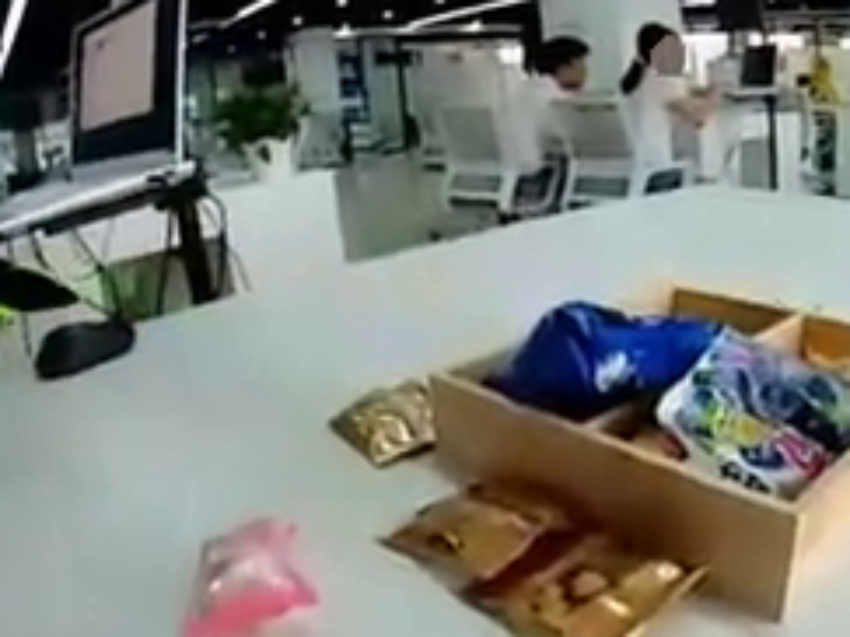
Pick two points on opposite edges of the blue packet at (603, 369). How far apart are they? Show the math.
Actual size ~ 4.0 cm
Edges: (598, 411), (612, 314)
Size in the image = sqrt((612 - 598)**2 + (411 - 314)**2) = 98 px
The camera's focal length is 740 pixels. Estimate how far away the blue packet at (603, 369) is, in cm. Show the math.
Depth = focal length * actual size / size in the image = 740 * 4.0 / 98 = 30.2 cm
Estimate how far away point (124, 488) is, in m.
0.366
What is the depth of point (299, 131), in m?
2.189
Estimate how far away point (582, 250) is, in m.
0.812
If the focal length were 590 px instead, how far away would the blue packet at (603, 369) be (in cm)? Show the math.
Depth = focal length * actual size / size in the image = 590 * 4.0 / 98 = 24.1 cm
